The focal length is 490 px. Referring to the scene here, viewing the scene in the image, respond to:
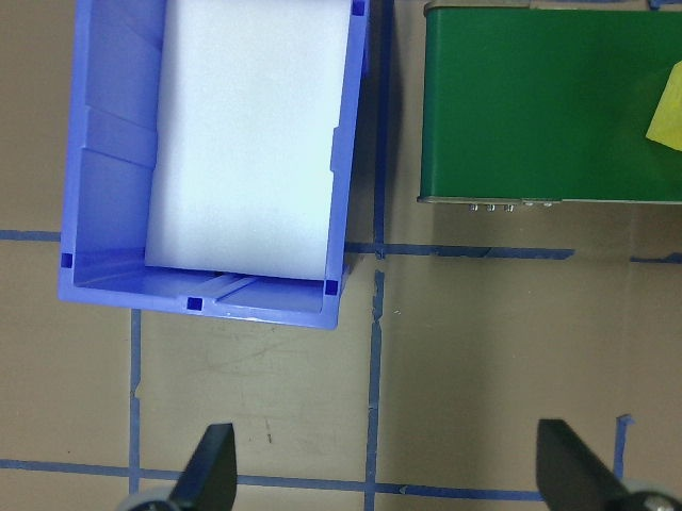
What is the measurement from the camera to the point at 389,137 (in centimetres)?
46.6

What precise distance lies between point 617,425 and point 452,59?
372 mm

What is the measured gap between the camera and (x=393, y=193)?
46.9cm

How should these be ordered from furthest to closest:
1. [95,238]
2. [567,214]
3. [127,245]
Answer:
[567,214] > [127,245] > [95,238]

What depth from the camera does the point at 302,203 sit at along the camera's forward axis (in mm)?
437

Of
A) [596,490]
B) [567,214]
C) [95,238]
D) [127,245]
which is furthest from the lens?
[567,214]

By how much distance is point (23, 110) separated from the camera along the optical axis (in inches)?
19.16

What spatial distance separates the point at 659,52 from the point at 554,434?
14.91 inches

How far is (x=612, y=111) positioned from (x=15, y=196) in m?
0.553

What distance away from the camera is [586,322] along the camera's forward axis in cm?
46.6

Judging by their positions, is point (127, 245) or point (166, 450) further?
point (166, 450)

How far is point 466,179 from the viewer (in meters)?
0.393

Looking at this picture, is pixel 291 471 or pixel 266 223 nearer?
pixel 266 223

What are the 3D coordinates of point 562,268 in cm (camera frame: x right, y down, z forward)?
(20.4, 1.2, 46.4)

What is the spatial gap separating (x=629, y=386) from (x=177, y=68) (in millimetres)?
510

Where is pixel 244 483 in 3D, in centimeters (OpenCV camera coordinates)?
(-10.1, 23.0, 49.7)

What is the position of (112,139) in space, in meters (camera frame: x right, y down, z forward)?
(-0.180, -0.090, 0.381)

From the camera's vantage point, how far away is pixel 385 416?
48.3 centimetres

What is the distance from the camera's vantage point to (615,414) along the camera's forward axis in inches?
18.49

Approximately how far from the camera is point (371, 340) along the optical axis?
18.87 inches

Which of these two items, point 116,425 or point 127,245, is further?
point 116,425

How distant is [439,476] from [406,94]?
371mm

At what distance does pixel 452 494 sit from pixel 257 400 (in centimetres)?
21.2
